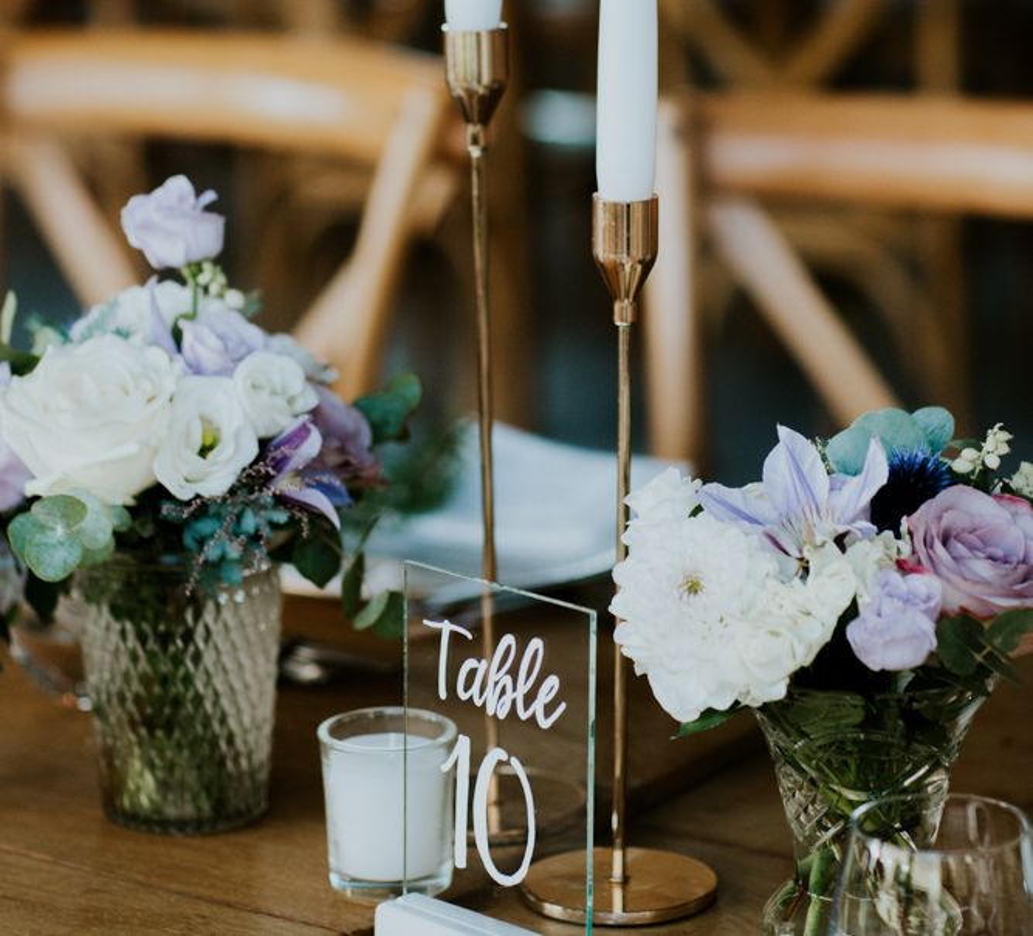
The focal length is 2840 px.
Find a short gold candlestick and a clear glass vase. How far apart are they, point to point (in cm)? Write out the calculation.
Short gold candlestick: pixel (623, 865), depth ≈ 104.7 cm
Clear glass vase: pixel (180, 693), depth ≈ 111.4 cm
Offset across the image ≈ 18.1 cm
Depth offset = 111.4 - 104.7 = 6.7 cm
Distance = sqrt(offset across the image^2 + depth offset^2) = sqrt(18.1^2 + 6.7^2) = 19.3 cm
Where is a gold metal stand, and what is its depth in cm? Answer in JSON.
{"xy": [480, 106], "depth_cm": 111.8}
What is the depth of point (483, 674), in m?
1.015
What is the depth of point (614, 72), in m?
0.997
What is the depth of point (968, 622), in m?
0.915
